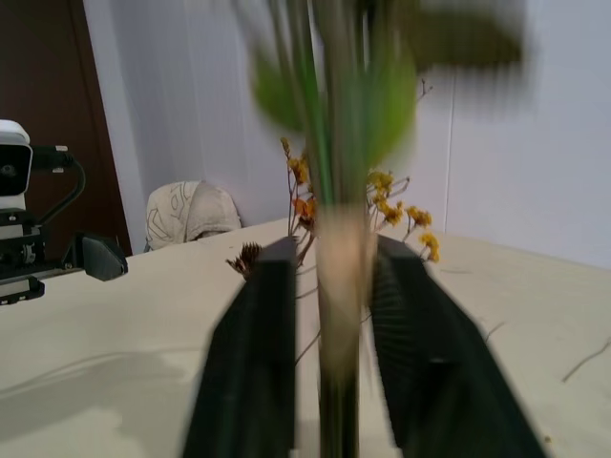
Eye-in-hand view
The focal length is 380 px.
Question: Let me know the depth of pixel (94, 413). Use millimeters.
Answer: 320 millimetres

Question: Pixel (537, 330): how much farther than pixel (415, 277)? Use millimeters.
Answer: 346 millimetres

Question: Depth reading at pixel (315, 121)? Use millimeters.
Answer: 82 millimetres

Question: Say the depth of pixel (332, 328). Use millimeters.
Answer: 88 millimetres

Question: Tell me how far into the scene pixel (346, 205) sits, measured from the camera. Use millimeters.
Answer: 84 millimetres

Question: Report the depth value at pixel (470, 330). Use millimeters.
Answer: 68 millimetres

